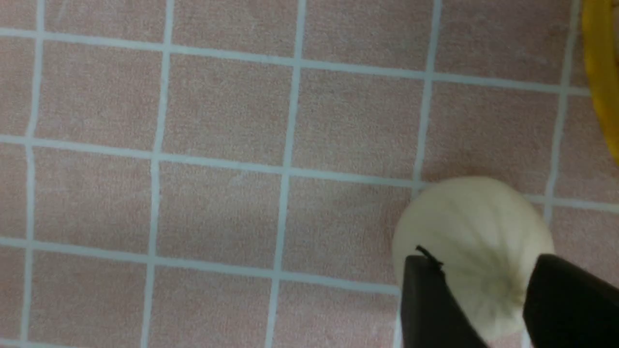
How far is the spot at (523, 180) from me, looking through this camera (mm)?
160 mm.
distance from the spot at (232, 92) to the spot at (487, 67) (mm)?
94 mm.
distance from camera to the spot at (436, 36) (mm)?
159 mm.
